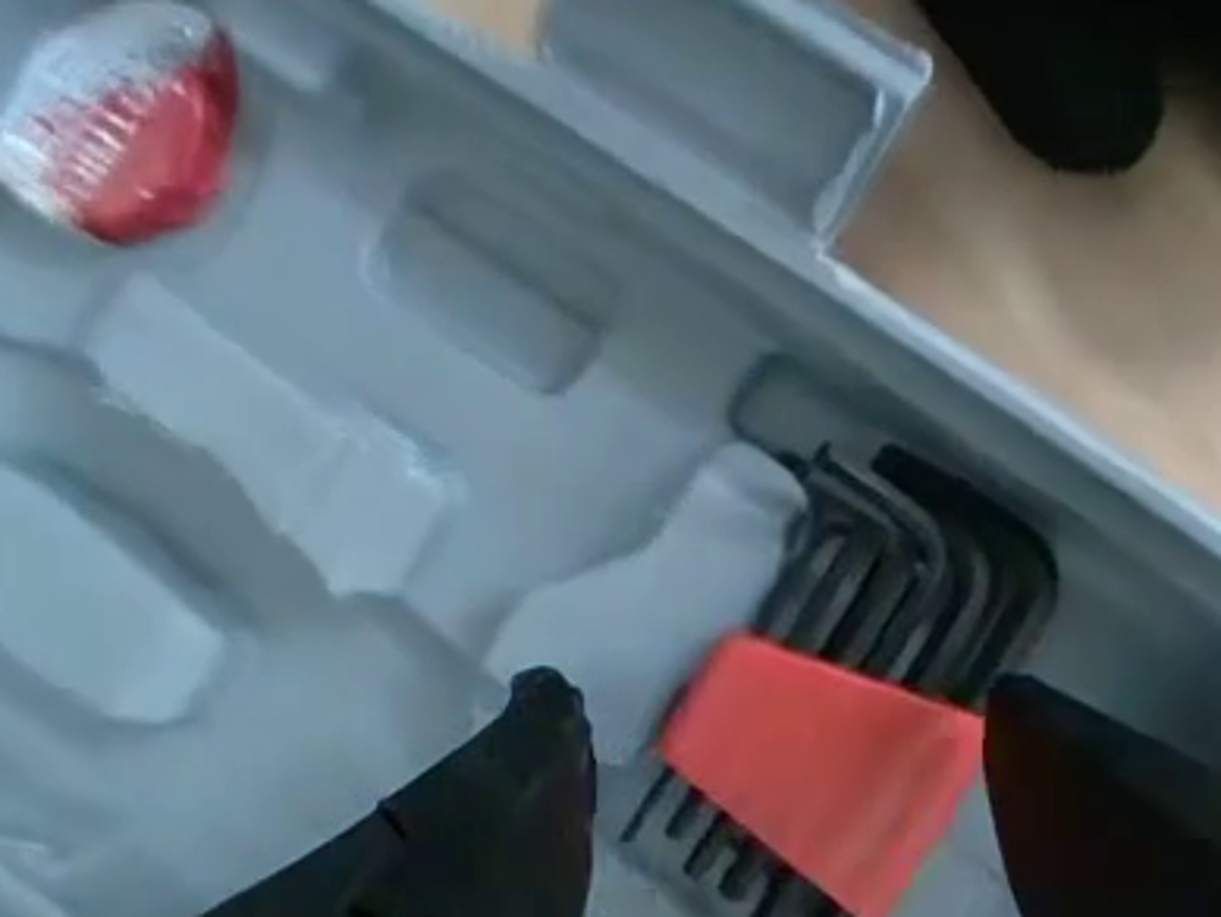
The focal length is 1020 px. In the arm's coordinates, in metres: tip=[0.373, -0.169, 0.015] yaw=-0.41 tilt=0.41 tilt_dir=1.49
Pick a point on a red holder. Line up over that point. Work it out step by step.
Red holder: at (820, 767)
Where the gripper would land: (807, 715)
Error right in the picture ≈ 0.001 m
Error up in the picture ≈ -0.006 m
Picture right, in the arm's axes = (cos(yaw), sin(yaw)) = (cos(-0.41), sin(-0.41)) = (0.917, -0.399)
Picture up, in the arm's axes = (-sin(yaw), cos(yaw)) = (0.399, 0.917)
Move = error right × picture right + error up × picture up = 0.001 × (0.917, -0.399) + (-0.006) × (0.399, 0.917) = (-0.001, -0.006) m
Target = tip + move = (0.373, -0.169) + (-0.001, -0.006) = (0.372, -0.175) m
Distance to move = √((-0.001)² + (-0.006)²) = 0.006 m
Lined up before the move (within 0.02 m)? 0.006 < 0.02, so yes
